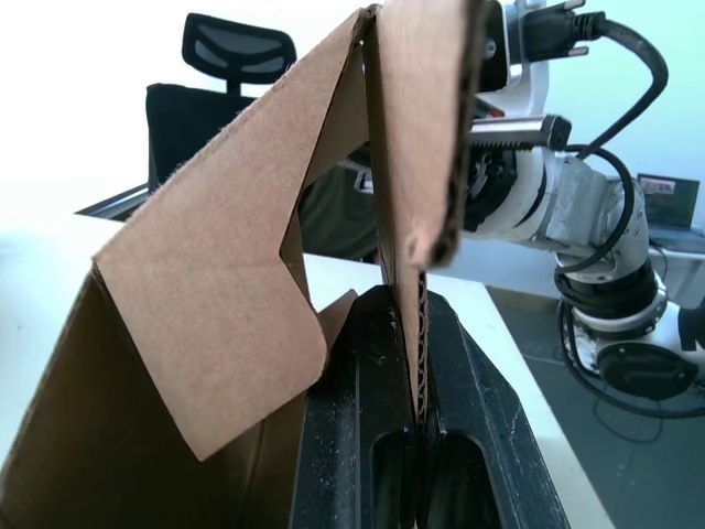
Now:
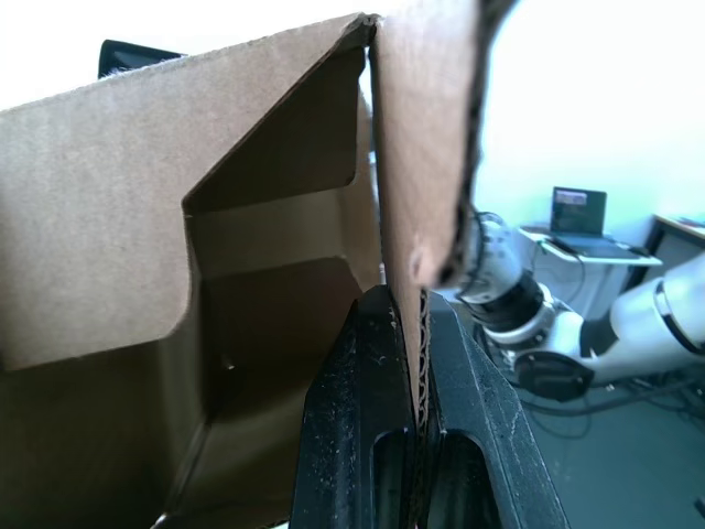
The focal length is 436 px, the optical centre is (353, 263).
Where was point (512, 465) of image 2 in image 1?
on the gripper
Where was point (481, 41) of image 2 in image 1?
on the gripper
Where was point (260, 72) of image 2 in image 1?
moved
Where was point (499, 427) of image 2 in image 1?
on the gripper
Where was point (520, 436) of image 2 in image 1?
on the gripper
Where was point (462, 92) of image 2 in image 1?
on the gripper
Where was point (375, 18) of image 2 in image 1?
on the gripper
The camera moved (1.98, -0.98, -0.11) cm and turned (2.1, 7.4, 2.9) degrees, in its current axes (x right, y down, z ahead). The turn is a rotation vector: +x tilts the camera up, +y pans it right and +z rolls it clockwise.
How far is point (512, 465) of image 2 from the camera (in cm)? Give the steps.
Match in image 1: it moves with the camera, so can't triangulate
Estimated depth ≈ 5.8 cm
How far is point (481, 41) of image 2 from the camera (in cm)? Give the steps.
Match in image 1: it moves with the camera, so can't triangulate
Estimated depth ≈ 4.2 cm
